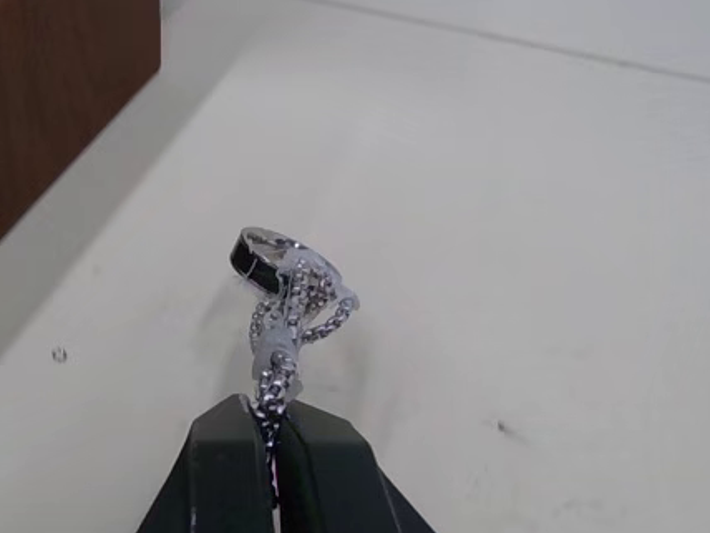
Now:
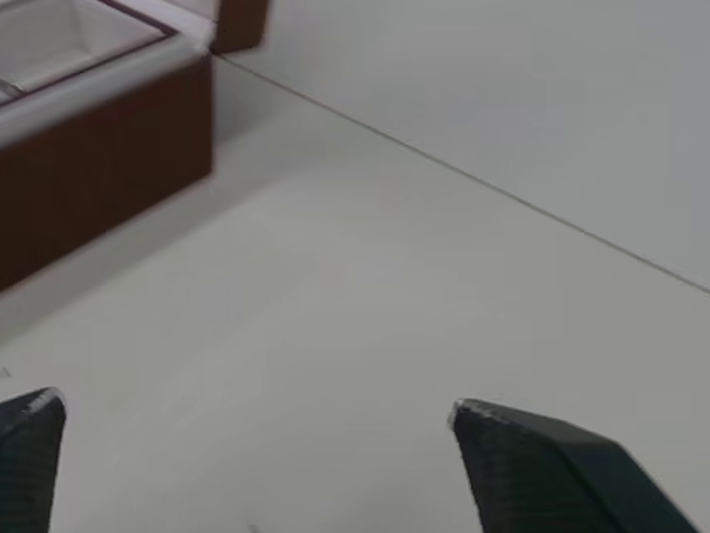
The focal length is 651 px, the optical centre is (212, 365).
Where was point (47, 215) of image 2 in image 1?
[21, 129]
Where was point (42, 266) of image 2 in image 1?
[23, 210]
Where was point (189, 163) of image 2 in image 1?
[149, 48]
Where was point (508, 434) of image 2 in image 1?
on the gripper
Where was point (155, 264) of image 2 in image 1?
[166, 175]
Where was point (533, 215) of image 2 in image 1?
[504, 43]
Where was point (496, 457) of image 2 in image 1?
on the gripper
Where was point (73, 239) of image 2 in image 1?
[49, 167]
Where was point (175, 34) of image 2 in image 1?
out of view
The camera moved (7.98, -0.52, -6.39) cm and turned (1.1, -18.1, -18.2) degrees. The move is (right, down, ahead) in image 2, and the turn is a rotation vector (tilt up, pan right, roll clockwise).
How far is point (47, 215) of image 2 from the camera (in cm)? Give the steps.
Same point in image 1: (21, 129)
Lens distortion: small
Without the rotation = (21, 129) rotated by (-1.1, 18.1, 18.2) degrees = (307, 134)
Shift in x = 307 − 47 = 260 px
Pixels from centre = 307 − 212 = 95 px
Depth = (focal length × move right − pixels from centre × move ahead) ÷ shift = (651 × 7.98 − 95 × (-6.39)) ÷ 260 = (5194.98 − (-607.05)) ÷ 260 = 5802.03 ÷ 260 = 22.3 cm
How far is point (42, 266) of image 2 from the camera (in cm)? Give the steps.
Same point in image 1: (23, 210)
Lens distortion: small
Without the rotation = (23, 210) rotated by (-1.1, 18.1, 18.2) degrees = (284, 210)
Shift in x = 284 − 42 = 242 px
Pixels from centre = 284 − 212 = 72 px
Depth = (focal length × move right − pixels from centre × move ahead) ÷ shift = (651 × 7.98 − 72 × (-6.39)) ÷ 242 = (5194.98 − (-460.08)) ÷ 242 = 5655.06 ÷ 242 = 23.4 cm
